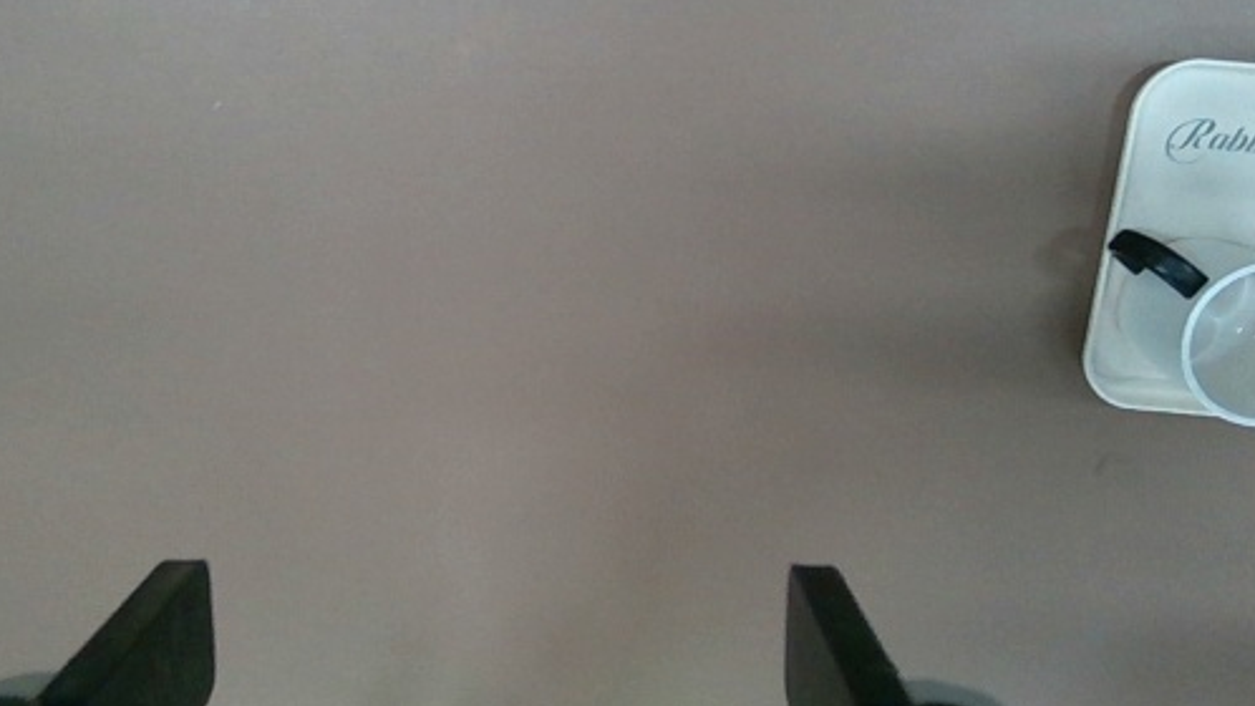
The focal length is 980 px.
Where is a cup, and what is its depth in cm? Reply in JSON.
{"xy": [1253, 331], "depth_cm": 59.5}
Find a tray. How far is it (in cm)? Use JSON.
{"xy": [1238, 150], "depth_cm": 59.1}
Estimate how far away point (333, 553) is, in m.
0.688
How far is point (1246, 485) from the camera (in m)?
0.636
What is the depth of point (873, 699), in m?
0.115
